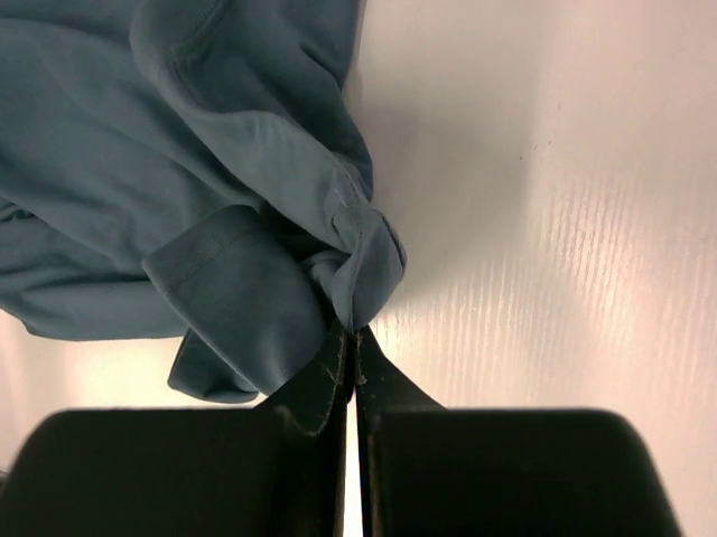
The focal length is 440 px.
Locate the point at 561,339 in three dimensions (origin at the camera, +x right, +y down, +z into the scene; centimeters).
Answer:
(10.2, 3.5, 21.7)

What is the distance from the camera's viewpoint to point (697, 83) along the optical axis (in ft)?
0.567

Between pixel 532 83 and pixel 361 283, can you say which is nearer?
pixel 361 283

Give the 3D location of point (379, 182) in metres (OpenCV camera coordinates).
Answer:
(0.012, -0.046, 0.230)

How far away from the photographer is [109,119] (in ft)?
0.878

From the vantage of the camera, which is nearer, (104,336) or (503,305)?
(503,305)

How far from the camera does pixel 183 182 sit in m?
0.266

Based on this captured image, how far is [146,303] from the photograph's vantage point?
29.5cm

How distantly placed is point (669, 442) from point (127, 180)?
13.34 inches

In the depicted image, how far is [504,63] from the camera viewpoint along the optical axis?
0.640 feet

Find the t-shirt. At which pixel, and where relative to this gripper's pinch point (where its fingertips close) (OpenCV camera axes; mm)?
(359, 264), offset (3, -22, 0)

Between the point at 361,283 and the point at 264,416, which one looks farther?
the point at 361,283

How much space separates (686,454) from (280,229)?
0.757ft

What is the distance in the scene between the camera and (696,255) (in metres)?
0.187

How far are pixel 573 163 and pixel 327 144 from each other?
0.117 m

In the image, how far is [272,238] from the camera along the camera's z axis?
21.7 centimetres

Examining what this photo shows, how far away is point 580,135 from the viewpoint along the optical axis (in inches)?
7.54

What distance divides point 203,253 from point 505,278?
14.6 centimetres
